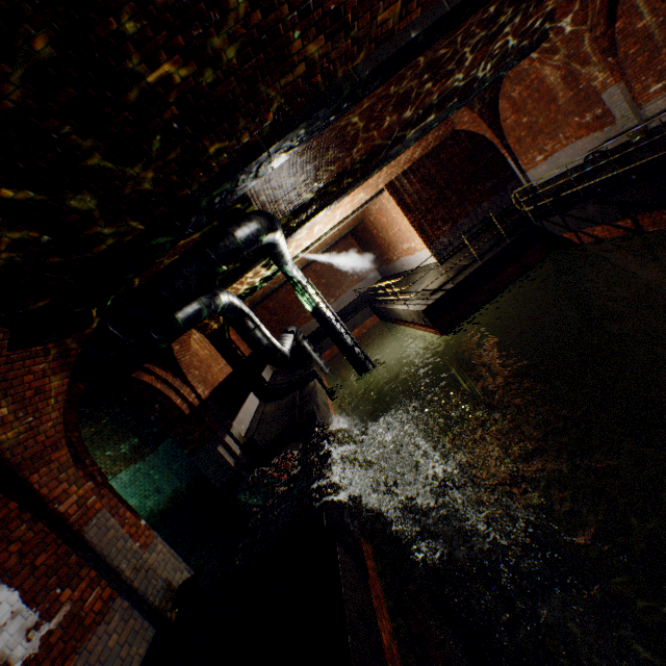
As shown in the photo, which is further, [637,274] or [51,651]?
[637,274]

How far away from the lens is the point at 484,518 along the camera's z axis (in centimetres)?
930

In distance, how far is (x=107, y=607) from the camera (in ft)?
12.5

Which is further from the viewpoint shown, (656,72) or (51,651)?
(656,72)

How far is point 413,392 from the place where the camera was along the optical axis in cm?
1859

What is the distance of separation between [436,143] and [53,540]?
15567 mm

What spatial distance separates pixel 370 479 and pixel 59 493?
7676 millimetres

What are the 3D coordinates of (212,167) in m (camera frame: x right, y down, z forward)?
(-1.26, -1.74, 3.49)

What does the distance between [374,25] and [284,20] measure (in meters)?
1.16

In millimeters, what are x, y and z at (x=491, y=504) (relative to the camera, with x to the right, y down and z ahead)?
(4565, 4924, 9578)

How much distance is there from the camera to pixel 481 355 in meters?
12.1

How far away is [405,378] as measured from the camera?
20.7 m

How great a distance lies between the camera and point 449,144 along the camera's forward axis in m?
13.5

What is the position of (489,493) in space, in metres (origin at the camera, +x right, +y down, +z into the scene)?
(4.73, 4.85, 10.05)

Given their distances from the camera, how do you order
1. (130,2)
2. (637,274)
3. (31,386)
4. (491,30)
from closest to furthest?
1. (130,2)
2. (31,386)
3. (491,30)
4. (637,274)

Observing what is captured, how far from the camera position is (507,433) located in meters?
11.2

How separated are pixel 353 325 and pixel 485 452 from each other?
12.0 m

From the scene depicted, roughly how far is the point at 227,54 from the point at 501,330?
11.9 m

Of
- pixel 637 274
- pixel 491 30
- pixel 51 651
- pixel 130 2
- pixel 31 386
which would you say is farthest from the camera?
pixel 637 274

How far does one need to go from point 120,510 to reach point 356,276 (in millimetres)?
20624

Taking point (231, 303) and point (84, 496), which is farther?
point (231, 303)

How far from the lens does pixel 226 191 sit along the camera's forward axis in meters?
3.81

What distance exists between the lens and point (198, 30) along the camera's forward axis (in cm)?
233
